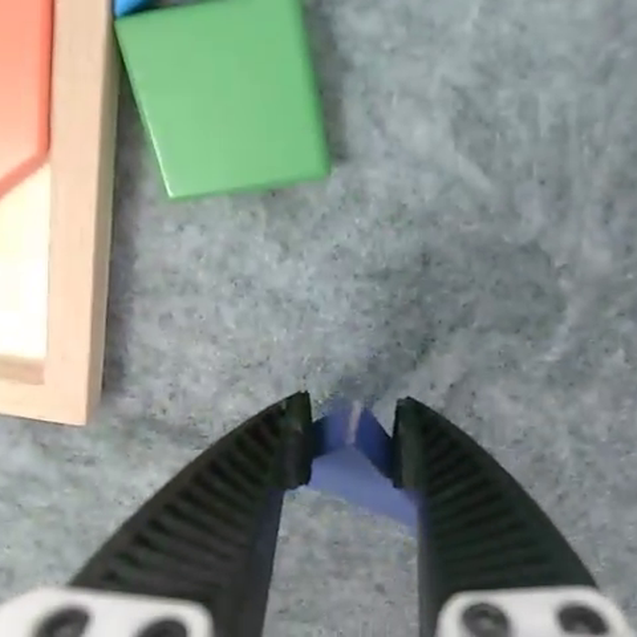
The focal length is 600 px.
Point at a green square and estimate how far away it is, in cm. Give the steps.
Pixel: (222, 94)
Edge pixels: (139, 111), (315, 79)
Span in the image = √((315 - 139)² + (111 - 79)²) = 179 px
Real span ≈ 3.6 cm
Depth = focal length · real span / span in the image = 600 · 3.6 / 179 = 12.1 cm
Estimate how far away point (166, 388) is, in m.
0.153
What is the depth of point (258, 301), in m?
0.144
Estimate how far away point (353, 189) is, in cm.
13.5
